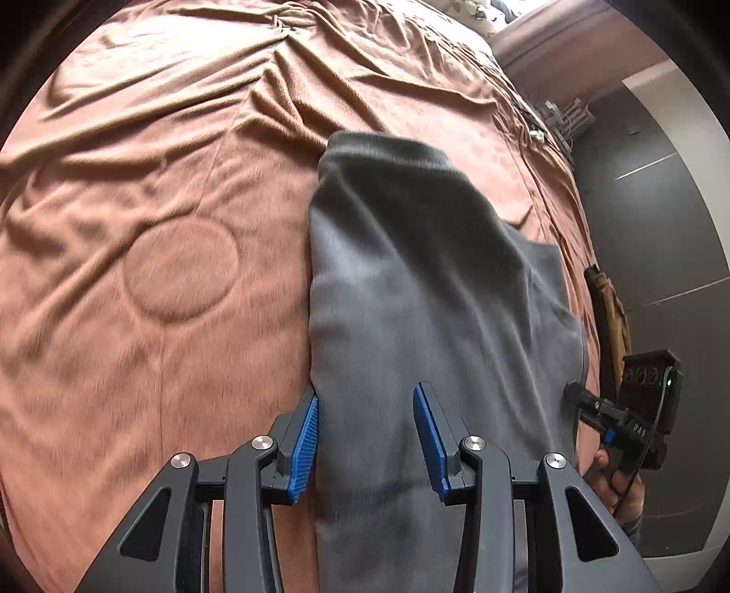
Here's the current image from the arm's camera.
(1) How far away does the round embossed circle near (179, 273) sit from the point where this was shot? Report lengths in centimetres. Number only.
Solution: 10.2
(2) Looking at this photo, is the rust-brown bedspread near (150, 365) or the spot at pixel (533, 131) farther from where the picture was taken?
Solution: spot at pixel (533, 131)
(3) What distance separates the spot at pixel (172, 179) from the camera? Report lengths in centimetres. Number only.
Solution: 10.5
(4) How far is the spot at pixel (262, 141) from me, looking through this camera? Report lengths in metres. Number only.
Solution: 0.137
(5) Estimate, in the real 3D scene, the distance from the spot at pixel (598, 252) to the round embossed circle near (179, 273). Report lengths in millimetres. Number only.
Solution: 1695
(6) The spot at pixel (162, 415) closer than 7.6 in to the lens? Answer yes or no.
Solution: Yes.
